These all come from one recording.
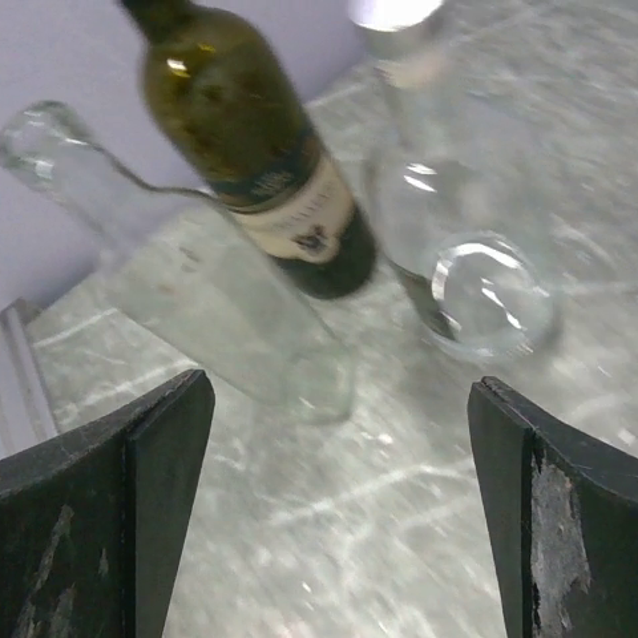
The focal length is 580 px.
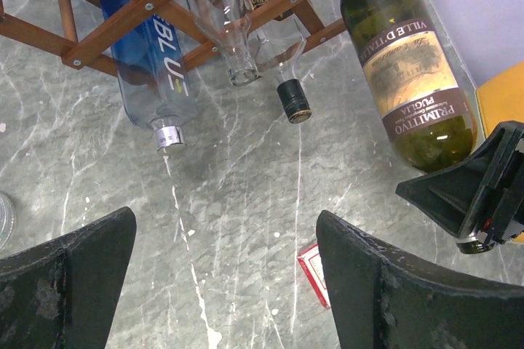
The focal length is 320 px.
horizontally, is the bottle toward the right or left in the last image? right
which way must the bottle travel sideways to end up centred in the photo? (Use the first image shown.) right
